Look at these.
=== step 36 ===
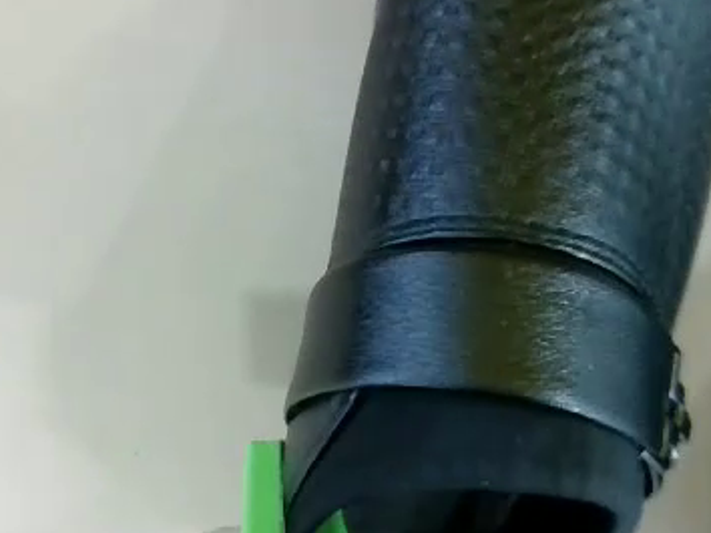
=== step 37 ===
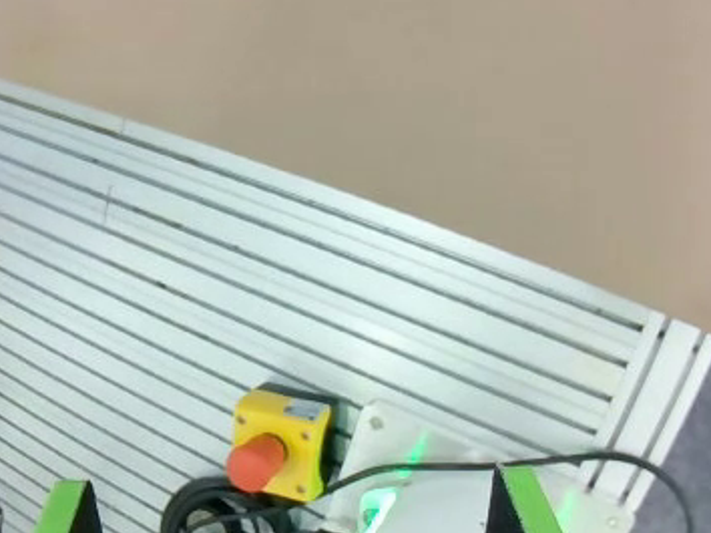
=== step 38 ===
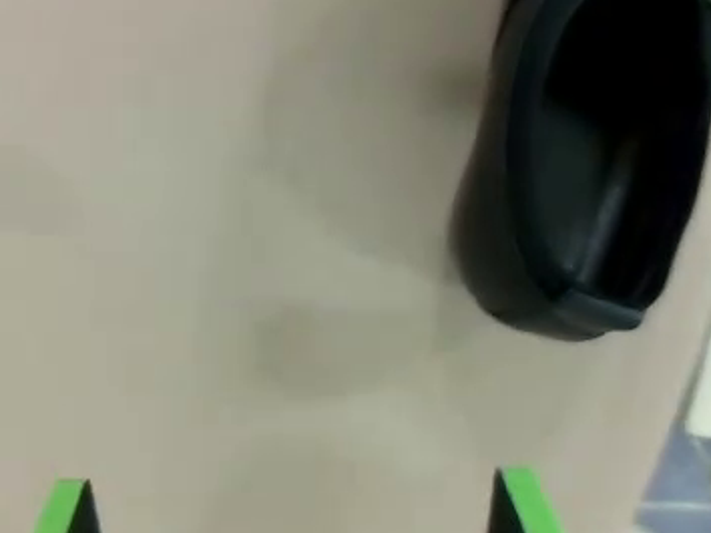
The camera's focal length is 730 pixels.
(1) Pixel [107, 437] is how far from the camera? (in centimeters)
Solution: Depth: 29.9 cm.
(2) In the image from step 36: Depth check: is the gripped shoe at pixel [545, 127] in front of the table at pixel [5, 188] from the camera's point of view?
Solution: Yes
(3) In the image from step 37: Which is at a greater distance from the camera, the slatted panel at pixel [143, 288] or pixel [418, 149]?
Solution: The more distant is the slatted panel at pixel [143, 288].
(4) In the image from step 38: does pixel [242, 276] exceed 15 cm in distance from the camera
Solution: Yes
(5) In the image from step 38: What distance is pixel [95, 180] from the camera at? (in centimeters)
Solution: It's roughly 27.9 cm from the lens.
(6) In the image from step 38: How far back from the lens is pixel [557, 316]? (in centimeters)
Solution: Somewhere near 20.3 cm.
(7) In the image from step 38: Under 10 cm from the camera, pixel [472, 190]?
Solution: No
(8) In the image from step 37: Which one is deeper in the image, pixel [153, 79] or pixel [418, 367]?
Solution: pixel [418, 367]
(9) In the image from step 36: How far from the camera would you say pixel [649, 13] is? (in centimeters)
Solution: Looks like 11.6 cm.
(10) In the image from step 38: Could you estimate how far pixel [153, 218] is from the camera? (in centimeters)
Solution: Approximately 28.3 cm.
